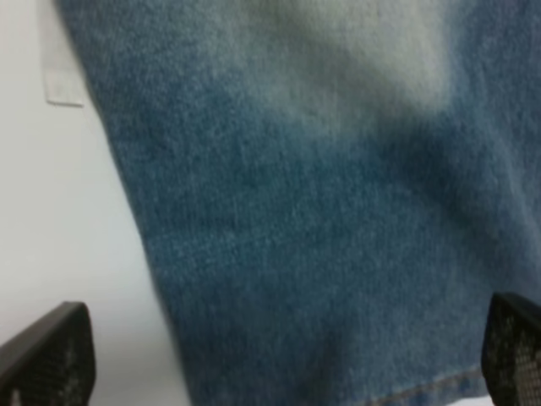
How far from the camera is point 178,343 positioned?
0.546 ft

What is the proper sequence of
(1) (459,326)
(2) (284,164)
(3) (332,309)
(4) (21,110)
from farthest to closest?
(1) (459,326) → (3) (332,309) → (2) (284,164) → (4) (21,110)

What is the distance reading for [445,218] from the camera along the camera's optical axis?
0.621ft

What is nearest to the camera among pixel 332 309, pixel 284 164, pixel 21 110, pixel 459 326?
pixel 21 110

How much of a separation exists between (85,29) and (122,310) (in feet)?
0.266

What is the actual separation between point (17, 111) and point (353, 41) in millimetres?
94

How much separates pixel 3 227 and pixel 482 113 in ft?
0.506

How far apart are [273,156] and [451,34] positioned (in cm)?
7.2

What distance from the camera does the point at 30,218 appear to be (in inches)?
5.49

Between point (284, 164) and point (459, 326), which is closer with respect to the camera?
point (284, 164)

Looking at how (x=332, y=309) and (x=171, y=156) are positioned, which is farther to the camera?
(x=332, y=309)

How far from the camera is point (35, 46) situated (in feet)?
0.418

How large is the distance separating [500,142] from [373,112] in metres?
0.056

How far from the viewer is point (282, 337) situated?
0.181 metres

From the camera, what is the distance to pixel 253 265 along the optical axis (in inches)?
6.56

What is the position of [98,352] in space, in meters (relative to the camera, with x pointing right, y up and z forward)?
(-0.053, -0.045, 0.158)

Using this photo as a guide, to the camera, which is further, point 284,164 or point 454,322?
point 454,322

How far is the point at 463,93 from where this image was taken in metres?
0.172

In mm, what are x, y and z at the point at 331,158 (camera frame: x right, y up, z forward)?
(19, 15, 166)

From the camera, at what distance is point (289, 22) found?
14.9cm

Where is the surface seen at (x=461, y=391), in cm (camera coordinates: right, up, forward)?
(8.3, -8.2, 22.8)

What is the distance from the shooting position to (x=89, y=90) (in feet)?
0.441

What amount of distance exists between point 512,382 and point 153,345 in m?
0.105
